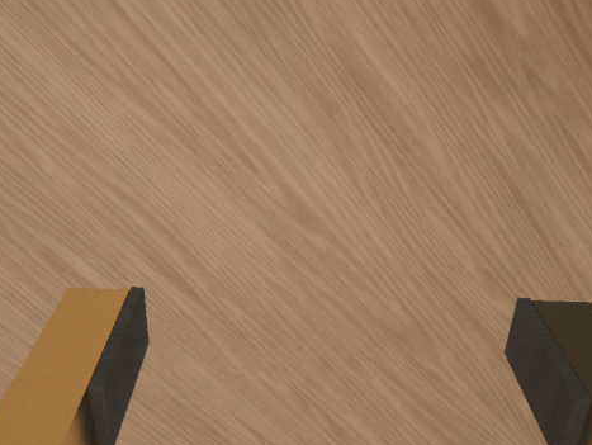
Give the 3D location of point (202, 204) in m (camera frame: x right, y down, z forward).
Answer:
(-0.078, -0.015, 0.486)

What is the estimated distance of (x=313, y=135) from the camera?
0.46 meters

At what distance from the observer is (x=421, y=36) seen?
0.42 metres

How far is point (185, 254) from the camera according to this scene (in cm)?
51.0

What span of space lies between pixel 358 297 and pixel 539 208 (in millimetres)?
175

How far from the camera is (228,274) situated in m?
0.52

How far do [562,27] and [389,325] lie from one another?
0.29 meters

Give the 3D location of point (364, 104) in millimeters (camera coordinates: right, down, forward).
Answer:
(53, -91, 449)

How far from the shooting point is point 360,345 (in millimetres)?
569

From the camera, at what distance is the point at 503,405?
24.32 inches

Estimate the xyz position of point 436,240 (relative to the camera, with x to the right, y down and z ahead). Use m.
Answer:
(0.123, 0.015, 0.514)

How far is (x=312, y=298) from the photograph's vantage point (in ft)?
1.77

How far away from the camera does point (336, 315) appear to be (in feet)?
1.80

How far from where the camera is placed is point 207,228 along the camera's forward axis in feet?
1.63

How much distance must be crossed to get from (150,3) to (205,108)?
8.4 cm
